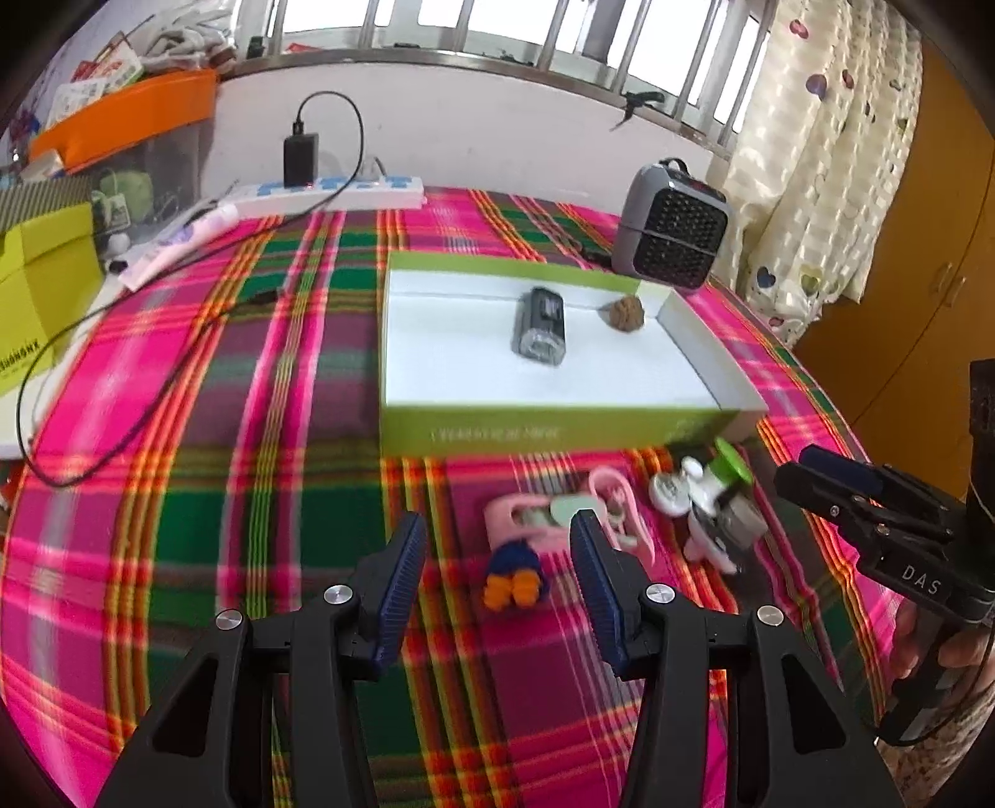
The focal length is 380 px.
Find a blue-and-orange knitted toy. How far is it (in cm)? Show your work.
Pixel: (516, 579)
Opposite edges: (486, 578), (542, 572)
Apparent span = √((542 - 486)² + (578 - 572)²) = 56 px
Actual span ≈ 2.1 cm
Distance = focal length × actual span / apparent span = 380 × 2.1 / 56 = 14.2 cm
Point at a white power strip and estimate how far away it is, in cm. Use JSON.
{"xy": [392, 192], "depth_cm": 36.8}
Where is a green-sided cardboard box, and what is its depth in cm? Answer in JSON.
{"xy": [458, 391], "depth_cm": 20.9}
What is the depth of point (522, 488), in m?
0.178
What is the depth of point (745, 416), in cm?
20.9
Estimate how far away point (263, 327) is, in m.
0.215
